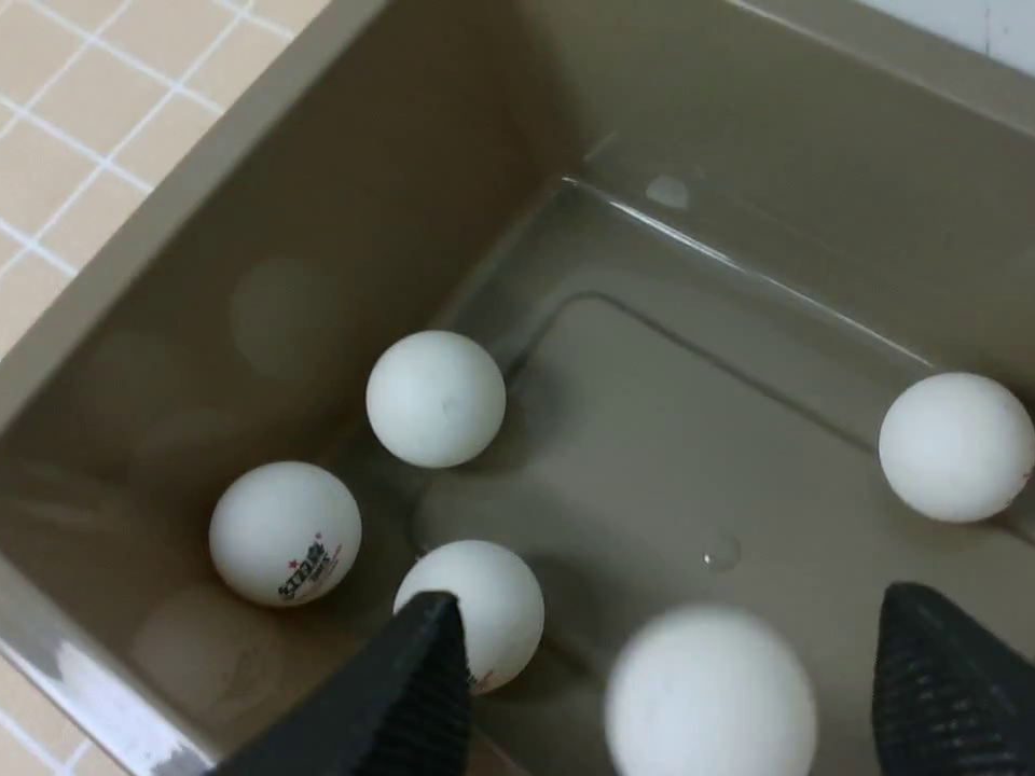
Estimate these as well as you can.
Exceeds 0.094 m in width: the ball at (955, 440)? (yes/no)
No
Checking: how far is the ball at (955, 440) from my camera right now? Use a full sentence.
The estimated depth of the ball at (955, 440) from the camera is 25.1 cm.
